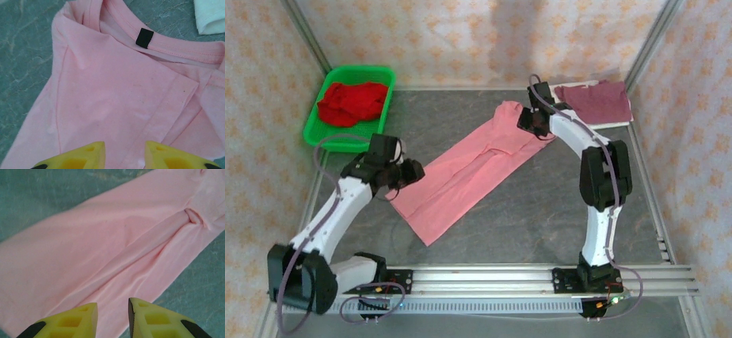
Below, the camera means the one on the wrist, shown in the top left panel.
1. The off-white t-shirt at (x=219, y=15), relative to the gripper: left side or right side?
right
2. From the camera's perspective on the wrist, up or down to point at the off-white t-shirt at (x=219, y=15)?
up
3. How far does the arm still need to advance before the fingertips are even with the off-white t-shirt at (x=219, y=15)? Give it in millimeters. Just the number.
89
